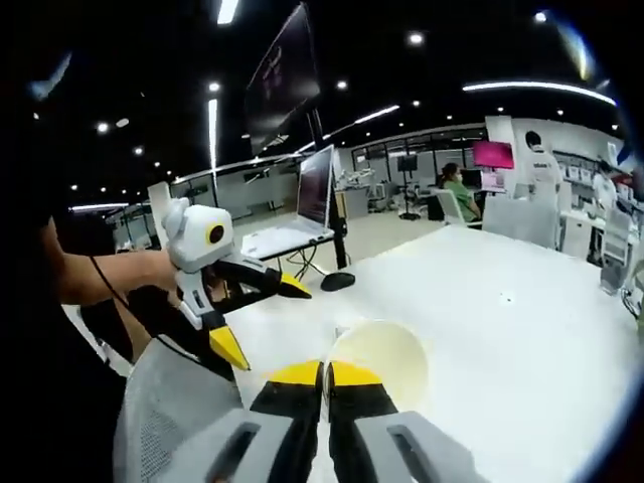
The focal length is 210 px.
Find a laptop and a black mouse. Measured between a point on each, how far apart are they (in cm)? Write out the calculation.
Laptop: at (316, 188), depth ~ 63.8 cm
Black mouse: at (334, 282), depth ~ 62.0 cm
Offset in the image plane ~ 29.2 cm
Depth offset = 63.8 - 62.0 = 1.8 cm
Distance = sqrt(offset in the image plane**2 + depth offset**2) = sqrt(29.2**2 + 1.8**2) = 29.3 cm
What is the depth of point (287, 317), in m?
0.512
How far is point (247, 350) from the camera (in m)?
0.408
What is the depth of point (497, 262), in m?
0.564
